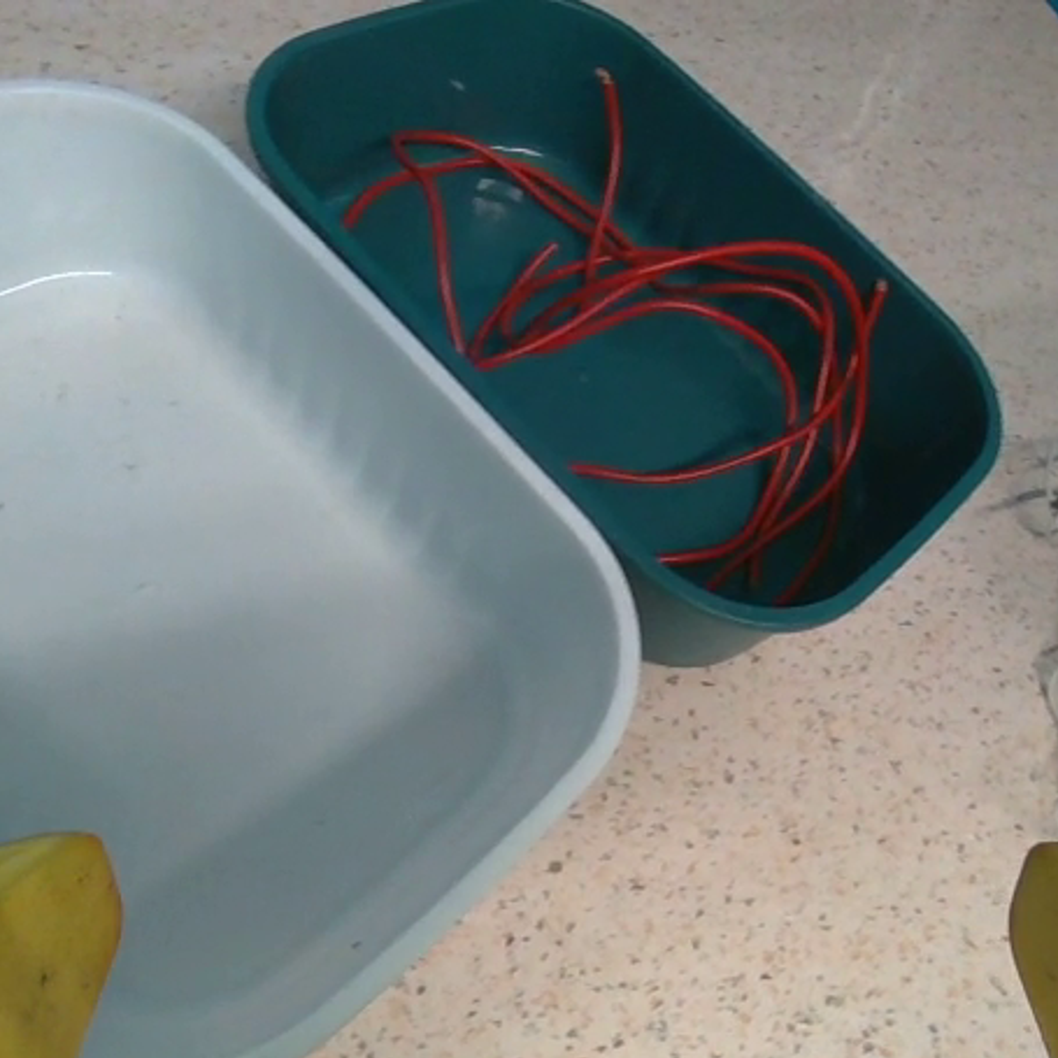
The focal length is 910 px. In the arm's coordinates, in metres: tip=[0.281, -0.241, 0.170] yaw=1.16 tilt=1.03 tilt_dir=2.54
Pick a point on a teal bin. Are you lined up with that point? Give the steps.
Teal bin: pixel (659, 394)
Going straight down, the gripper lands at: (415, 974)
Offset right in the image ~ 0.084 m
Offset up in the image ~ 0.206 m
Image right, in the arm's axes = (cos(yaw), sin(yaw)) = (cos(1.16), sin(1.16)) = (0.399, 0.917)
Image up, in the arm's axes = (-sin(yaw), cos(yaw)) = (-0.917, 0.399)
Move = offset right * image right + offset up * image up = 0.084 * (0.399, 0.917) + 0.206 * (-0.917, 0.399) = (-0.155, 0.159) m
New position = tip + move = (0.281, -0.241) + (-0.155, 0.159) = (0.126, -0.082) m
Length of the move = sqrt((-0.155)**2 + 0.159**2) = 0.222 m
Lined up (within 0.02 m)? 0.222 >= 0.02, so no
